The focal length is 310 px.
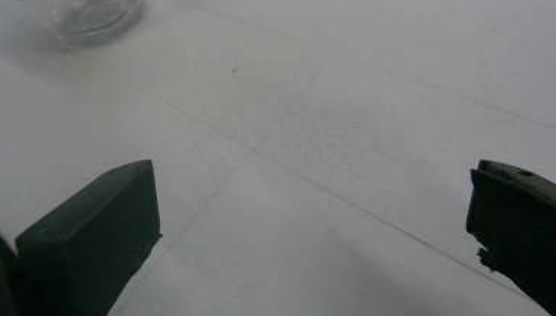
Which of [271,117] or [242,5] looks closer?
[271,117]

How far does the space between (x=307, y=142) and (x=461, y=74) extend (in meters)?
0.11

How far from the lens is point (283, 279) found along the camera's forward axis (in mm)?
139

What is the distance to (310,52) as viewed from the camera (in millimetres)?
216

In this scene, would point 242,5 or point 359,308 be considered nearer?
point 359,308

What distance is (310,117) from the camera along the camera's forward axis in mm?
185

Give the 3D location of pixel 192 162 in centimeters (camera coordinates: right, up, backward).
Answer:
(-4.8, -0.2, -17.6)

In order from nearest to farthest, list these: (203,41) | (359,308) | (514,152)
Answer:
(359,308) < (514,152) < (203,41)

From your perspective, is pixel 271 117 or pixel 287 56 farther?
pixel 287 56

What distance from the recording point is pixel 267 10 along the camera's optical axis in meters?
0.25

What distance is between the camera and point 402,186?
0.512ft

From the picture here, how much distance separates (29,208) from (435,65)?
25.3 centimetres

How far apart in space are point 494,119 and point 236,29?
18.3 cm

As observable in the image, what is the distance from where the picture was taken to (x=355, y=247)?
143 millimetres

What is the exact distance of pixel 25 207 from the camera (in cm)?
17.2

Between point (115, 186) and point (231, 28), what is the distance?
19.9 cm

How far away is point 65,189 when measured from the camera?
0.17 metres

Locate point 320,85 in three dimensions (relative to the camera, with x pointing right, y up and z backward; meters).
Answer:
(0.027, 0.046, -0.198)

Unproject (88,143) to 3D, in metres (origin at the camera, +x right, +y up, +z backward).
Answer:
(-0.115, 0.009, -0.192)

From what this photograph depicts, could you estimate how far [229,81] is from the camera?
0.683 feet

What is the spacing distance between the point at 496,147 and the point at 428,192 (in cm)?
4.8

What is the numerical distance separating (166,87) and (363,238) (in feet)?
0.52

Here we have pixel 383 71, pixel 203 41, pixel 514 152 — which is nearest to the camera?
pixel 514 152
